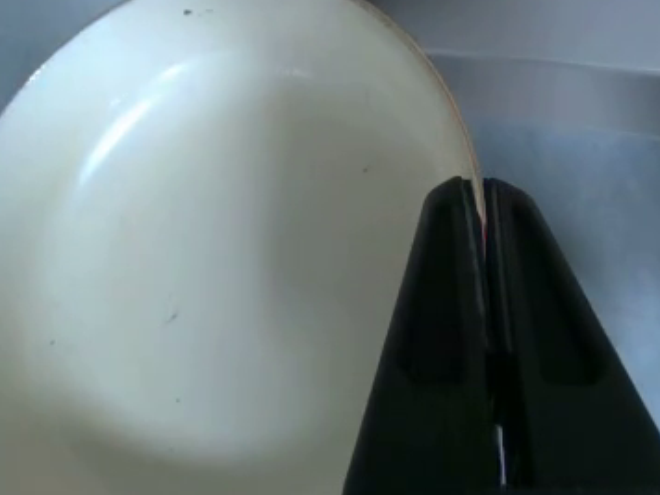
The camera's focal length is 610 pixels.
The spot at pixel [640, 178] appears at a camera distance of 76.9 centimetres.
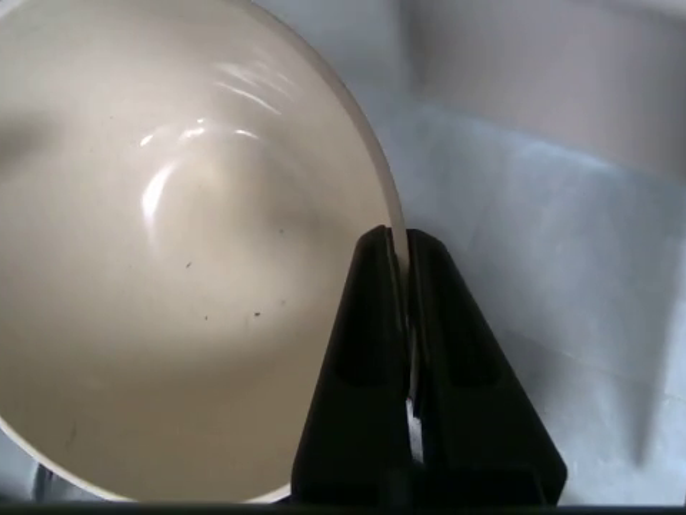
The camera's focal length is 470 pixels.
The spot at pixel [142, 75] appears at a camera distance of 16.1 centimetres.
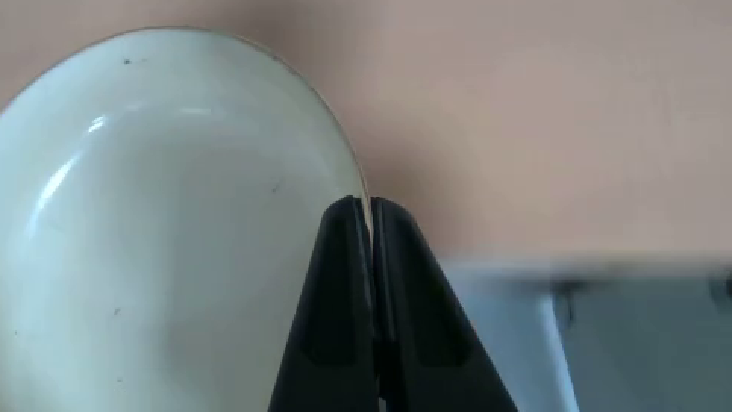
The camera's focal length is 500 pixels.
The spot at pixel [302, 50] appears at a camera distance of 24.7 centimetres.
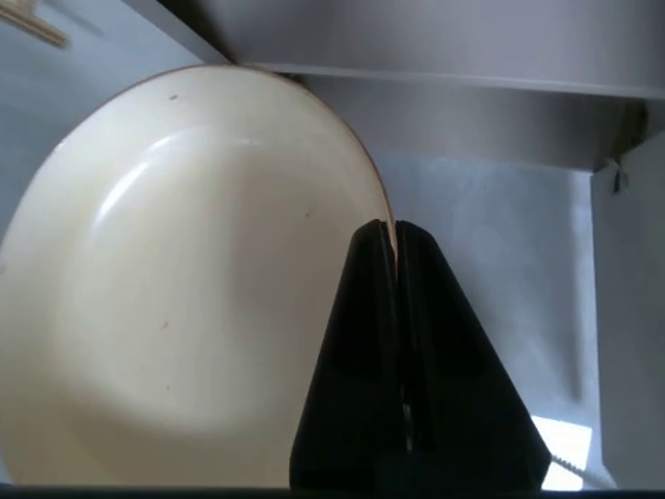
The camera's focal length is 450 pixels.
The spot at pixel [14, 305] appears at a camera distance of 17.2 centimetres.
